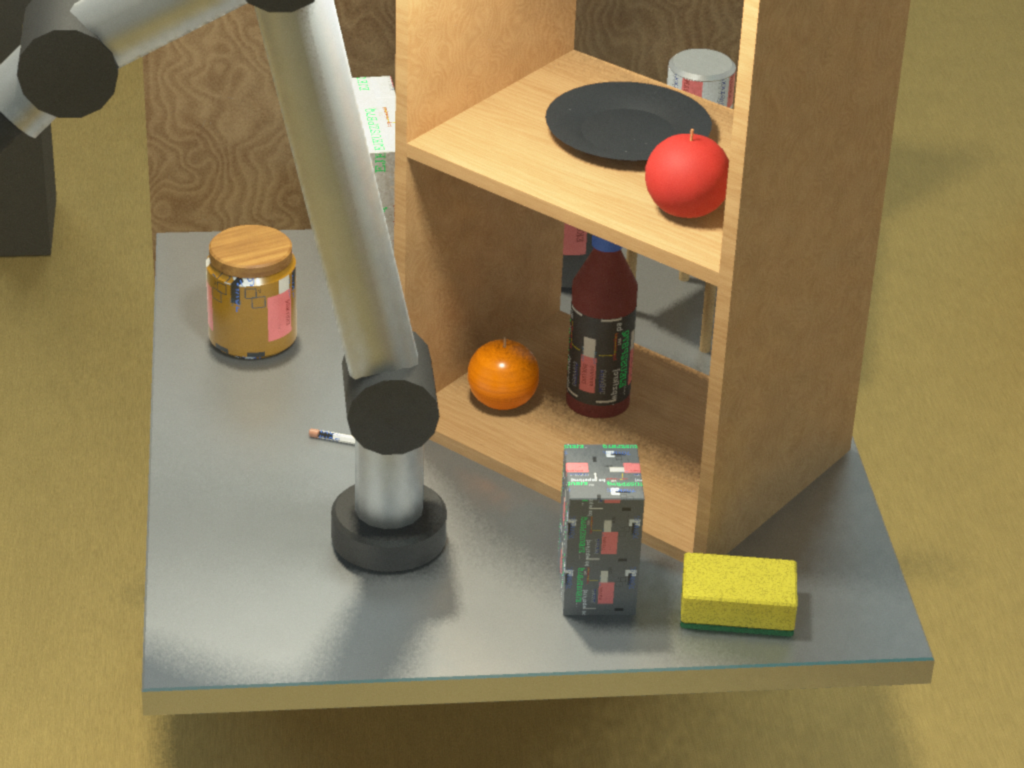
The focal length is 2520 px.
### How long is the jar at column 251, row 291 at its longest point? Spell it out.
thirteen centimetres

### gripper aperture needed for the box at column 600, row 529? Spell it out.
seven centimetres

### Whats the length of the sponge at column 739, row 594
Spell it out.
ten centimetres

